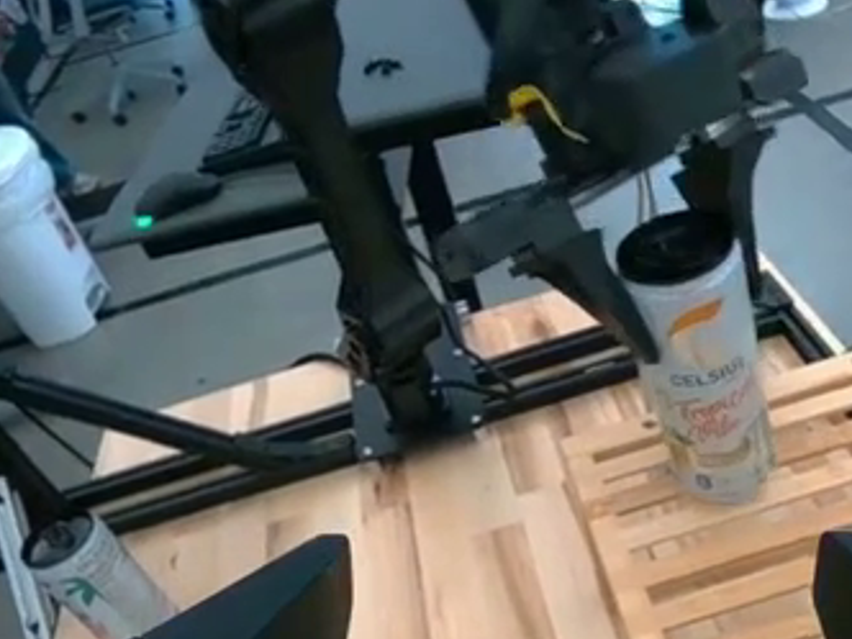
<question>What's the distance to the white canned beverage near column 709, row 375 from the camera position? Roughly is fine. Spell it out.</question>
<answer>forty centimetres</answer>
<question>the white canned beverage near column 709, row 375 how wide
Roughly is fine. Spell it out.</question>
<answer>six centimetres</answer>
